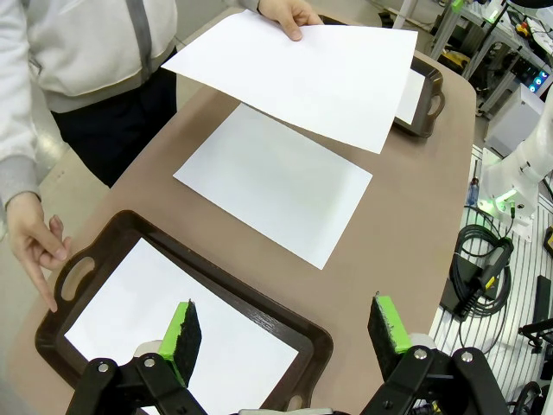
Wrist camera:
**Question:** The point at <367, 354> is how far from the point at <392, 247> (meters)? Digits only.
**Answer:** 0.185

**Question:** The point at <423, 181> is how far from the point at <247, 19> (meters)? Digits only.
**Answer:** 0.446

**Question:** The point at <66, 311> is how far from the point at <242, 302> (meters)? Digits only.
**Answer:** 0.287

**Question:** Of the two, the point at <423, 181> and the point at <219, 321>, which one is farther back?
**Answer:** point at <423, 181>

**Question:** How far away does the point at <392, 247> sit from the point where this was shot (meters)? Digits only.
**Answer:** 0.509

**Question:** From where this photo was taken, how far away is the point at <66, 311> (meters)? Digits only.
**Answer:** 0.396

